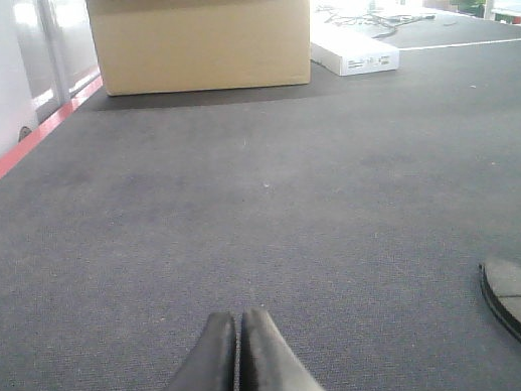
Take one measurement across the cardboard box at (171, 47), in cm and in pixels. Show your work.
True span ≈ 45.8 cm
Edges: (96, 47), (309, 47)
Apparent span = 309 − 96 = 213 px
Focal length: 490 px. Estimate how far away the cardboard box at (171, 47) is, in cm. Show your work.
Distance = focal length × true span / apparent span = 490 × 45.8 / 213 = 105.4 cm
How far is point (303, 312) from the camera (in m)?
0.383
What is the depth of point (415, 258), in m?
0.439
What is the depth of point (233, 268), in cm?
44.6
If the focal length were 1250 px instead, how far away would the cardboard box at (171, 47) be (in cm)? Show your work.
Distance = focal length × true span / apparent span = 1250 × 45.8 / 213 = 268.8 cm
